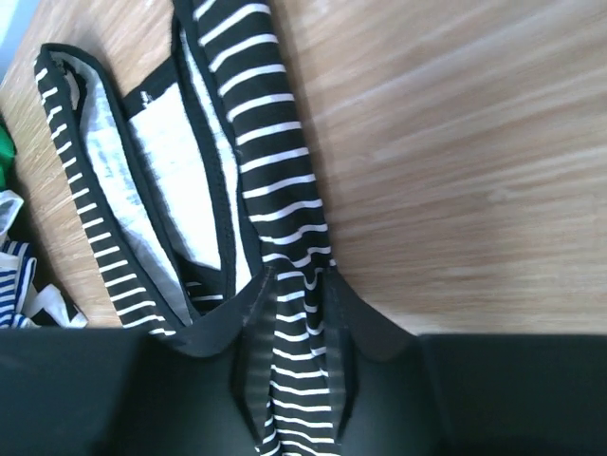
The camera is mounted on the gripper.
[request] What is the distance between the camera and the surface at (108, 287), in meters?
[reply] 0.227 m.
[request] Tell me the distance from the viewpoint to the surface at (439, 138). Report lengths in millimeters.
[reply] 107 mm.
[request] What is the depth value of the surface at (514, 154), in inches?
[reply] 3.8 in.
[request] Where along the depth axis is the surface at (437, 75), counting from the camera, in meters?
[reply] 0.102 m.
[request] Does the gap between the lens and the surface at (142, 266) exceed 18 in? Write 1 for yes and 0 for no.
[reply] 0
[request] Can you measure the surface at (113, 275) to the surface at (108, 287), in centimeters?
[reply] 1.2 cm.
